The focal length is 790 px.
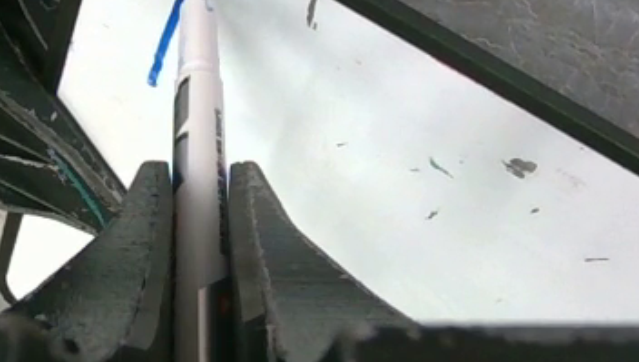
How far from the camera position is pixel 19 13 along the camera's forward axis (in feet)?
0.69

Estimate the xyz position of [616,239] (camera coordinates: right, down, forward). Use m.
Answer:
(0.066, 0.012, 0.190)

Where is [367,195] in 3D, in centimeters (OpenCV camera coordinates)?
(1.1, 0.3, 20.5)

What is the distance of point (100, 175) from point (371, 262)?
3.22 inches

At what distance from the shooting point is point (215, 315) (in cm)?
10.7

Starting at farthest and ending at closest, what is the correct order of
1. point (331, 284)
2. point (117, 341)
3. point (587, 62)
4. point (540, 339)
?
point (587, 62)
point (331, 284)
point (117, 341)
point (540, 339)

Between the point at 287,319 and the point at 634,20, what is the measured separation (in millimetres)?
322

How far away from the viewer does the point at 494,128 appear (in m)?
0.18

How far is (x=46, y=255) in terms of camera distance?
0.913 feet

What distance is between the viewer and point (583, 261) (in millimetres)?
198

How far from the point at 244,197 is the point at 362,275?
4.27 inches

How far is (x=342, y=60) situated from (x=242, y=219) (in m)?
0.07

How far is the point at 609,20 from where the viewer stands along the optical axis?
0.36 m

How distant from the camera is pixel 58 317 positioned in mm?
75

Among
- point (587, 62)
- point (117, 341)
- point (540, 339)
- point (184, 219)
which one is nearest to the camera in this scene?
point (540, 339)

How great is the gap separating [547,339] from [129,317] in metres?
0.05

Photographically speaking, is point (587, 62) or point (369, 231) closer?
point (369, 231)

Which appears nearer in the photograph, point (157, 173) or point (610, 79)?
point (157, 173)

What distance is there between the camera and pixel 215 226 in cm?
12.3

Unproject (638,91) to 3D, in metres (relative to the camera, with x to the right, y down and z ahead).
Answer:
(0.136, -0.040, 0.357)

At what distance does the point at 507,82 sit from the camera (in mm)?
170

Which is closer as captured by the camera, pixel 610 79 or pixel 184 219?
pixel 184 219

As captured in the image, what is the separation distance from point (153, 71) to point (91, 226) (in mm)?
69
